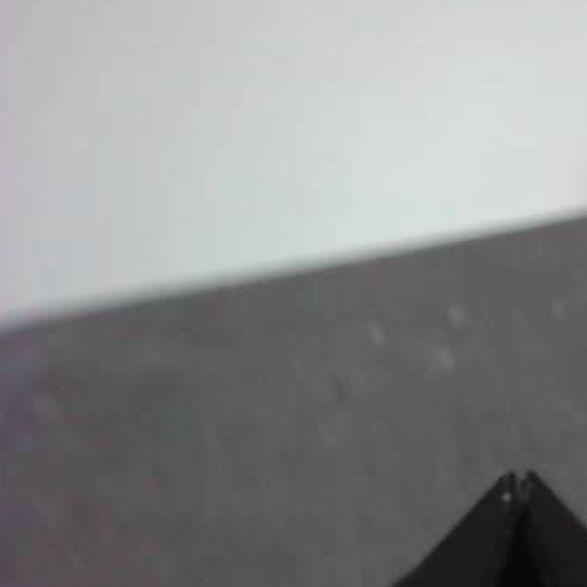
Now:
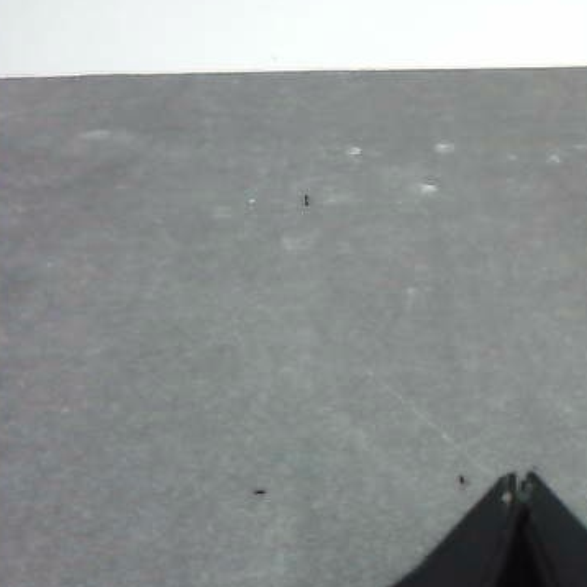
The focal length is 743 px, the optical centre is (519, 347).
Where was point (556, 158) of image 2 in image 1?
[561, 312]
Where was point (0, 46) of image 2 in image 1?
[56, 289]
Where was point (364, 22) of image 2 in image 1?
[373, 214]
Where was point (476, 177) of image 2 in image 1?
[489, 344]
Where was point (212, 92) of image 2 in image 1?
[246, 300]
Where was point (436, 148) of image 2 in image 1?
[451, 320]
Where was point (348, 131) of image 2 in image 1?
[370, 318]
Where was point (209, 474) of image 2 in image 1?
out of view
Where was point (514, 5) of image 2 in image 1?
[503, 177]
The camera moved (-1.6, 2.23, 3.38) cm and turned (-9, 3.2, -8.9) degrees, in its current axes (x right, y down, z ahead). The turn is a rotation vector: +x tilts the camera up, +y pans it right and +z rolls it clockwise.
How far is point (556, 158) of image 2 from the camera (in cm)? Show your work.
Match in image 1: (561, 312)
Lens distortion: small
Corrected for the turn = (561, 312) rotated by (9, -3.2, 8.9) degrees = (534, 198)
Disparity in y = 198 − 158 = 40 px
Pixels from centre = 198 − 347 = -149 px
Depth = (focal length × move down − pixels from centre × move ahead) ÷ disparity = (743 × 2.23 − (-149) × 3.38) ÷ 40 = (1656.89 − (-503.62)) ÷ 40 = 2160.51 ÷ 40 = 54.0 cm
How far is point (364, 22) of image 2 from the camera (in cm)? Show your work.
Match in image 1: (373, 214)
Lens distortion: small
Corrected for the turn = (373, 214) rotated by (9, -3.2, 8.9) degrees = (355, 61)
Disparity in y = 61 − 22 = 39 px
Pixels from centre = 61 − 347 = -286 px
Depth = (focal length × move down − pixels from centre × move ahead) ÷ disparity = (743 × 2.23 − (-286) × 3.38) ÷ 39 = (1656.89 − (-966.68)) ÷ 39 = 2623.57 ÷ 39 = 67.3 cm
